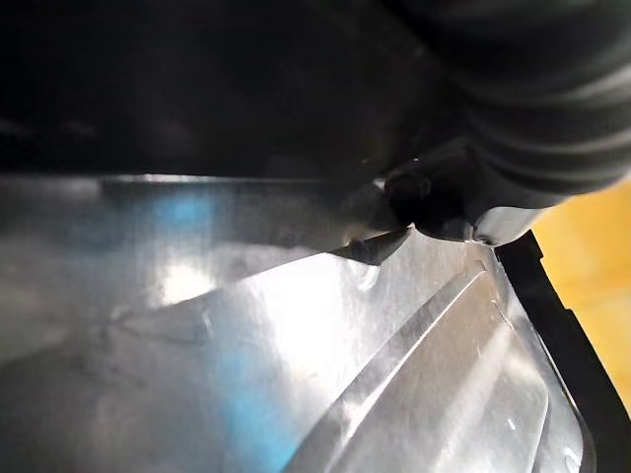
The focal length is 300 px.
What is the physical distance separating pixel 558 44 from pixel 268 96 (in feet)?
0.202

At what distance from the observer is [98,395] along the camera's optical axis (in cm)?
7.1

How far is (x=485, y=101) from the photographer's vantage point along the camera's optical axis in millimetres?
62

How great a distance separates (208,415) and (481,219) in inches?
4.27

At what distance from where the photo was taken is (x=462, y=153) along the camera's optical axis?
112 mm

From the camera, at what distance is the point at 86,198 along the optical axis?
0.260 ft

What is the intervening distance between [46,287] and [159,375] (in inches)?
1.36

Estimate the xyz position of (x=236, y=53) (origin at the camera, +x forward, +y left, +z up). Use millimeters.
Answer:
(66, 19, 42)

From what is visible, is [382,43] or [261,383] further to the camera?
[261,383]

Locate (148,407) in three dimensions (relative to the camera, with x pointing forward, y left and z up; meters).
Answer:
(0.076, 0.045, -0.042)

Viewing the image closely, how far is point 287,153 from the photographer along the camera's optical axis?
0.105 meters

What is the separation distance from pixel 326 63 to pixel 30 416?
0.105 meters

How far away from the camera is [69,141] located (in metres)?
0.073

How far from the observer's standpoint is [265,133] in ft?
0.303

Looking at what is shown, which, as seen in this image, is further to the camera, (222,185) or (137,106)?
(222,185)

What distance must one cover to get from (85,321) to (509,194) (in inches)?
4.77

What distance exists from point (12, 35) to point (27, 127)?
0.078ft

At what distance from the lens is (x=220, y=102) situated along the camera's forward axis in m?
0.077

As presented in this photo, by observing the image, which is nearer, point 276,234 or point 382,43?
point 382,43

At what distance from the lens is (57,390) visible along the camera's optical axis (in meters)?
0.067

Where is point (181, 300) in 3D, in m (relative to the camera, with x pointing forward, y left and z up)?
(0.086, 0.041, -0.016)
